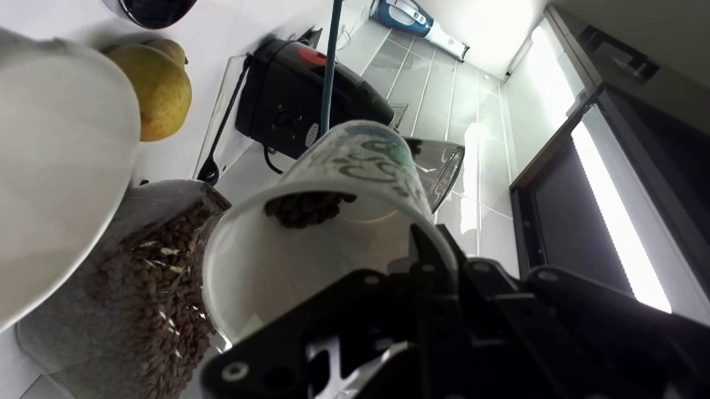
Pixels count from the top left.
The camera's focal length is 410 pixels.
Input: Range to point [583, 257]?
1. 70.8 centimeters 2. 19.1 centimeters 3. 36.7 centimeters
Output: 1
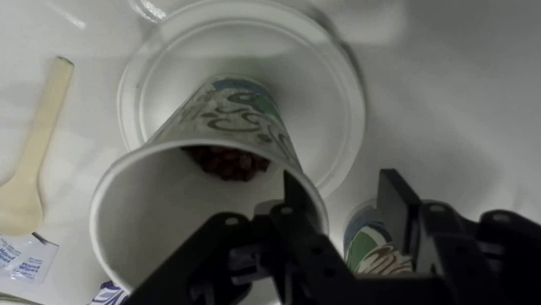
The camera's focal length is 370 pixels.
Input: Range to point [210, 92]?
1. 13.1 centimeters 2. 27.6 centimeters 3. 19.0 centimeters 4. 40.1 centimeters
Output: 3
